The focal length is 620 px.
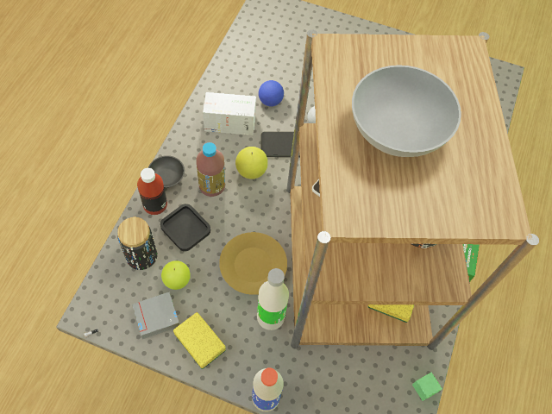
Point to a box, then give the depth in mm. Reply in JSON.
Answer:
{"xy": [155, 315], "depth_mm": 1304}

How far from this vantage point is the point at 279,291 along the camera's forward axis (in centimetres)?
117.4

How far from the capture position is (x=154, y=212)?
143.8 cm

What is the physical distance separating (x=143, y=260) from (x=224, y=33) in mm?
1662

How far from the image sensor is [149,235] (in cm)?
129.5

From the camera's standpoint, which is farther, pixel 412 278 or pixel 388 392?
pixel 388 392

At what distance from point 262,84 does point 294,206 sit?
1.141 feet

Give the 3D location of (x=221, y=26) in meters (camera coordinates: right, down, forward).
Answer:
(-0.245, -0.807, 2.756)

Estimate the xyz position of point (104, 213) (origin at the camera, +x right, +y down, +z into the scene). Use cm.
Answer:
(-63.6, 2.4, 227.5)

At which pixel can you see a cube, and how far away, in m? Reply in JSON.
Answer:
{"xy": [427, 386], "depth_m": 1.252}

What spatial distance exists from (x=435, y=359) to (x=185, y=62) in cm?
178.1

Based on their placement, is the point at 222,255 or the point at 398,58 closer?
the point at 398,58

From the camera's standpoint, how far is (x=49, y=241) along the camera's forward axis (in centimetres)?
220.8

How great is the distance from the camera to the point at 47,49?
2.64 metres

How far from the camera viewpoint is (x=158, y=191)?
53.90 inches

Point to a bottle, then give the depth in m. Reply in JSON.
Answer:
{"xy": [266, 389], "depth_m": 1.121}

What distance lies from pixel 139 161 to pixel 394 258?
1492 millimetres

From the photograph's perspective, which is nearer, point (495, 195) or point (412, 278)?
point (495, 195)

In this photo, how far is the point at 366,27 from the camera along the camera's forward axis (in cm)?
177.2

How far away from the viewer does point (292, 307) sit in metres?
1.36
